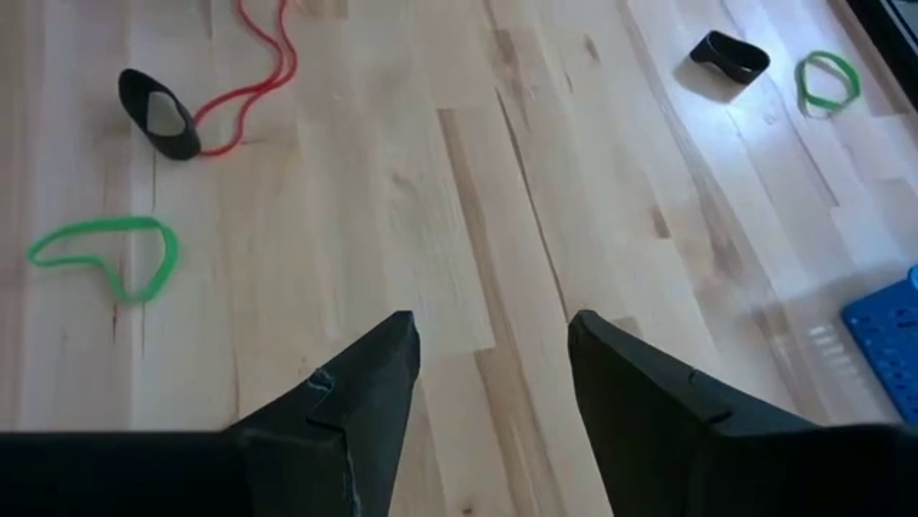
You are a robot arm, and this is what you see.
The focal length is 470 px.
Is the blue basket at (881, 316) at a distance of less than 5.3 in from the tips of the gripper fingers?
no
